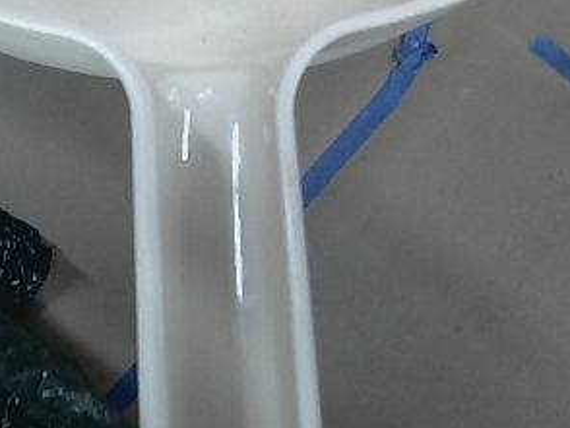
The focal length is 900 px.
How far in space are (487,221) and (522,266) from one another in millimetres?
22

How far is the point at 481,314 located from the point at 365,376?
0.053m

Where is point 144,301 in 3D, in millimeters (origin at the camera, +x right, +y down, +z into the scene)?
(-23, 14, 145)

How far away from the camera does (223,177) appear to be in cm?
15.7

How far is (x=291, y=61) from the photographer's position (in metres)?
0.157

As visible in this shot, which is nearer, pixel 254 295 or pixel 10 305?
pixel 254 295

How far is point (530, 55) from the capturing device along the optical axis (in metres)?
0.401

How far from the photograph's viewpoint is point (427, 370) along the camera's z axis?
1.203ft

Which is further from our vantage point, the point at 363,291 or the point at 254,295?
the point at 363,291

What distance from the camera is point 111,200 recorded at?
0.368 meters

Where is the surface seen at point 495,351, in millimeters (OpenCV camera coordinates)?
(82, 55, 371)

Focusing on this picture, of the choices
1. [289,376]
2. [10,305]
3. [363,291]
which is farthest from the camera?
[363,291]

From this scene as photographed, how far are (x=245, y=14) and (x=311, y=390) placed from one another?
0.366ft

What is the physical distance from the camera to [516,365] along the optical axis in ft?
1.218

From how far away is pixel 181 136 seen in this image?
158 mm

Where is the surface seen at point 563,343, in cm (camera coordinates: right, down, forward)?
(10.9, 5.2, 37.5)

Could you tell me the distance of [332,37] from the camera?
16.6 centimetres

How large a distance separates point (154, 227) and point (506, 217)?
0.858ft

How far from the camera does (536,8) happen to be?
1.333ft

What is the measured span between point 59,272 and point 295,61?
22.8 centimetres

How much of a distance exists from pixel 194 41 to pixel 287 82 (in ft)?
0.225

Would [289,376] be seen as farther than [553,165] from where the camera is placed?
No

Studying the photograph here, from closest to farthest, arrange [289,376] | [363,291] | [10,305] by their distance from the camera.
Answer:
[289,376]
[10,305]
[363,291]
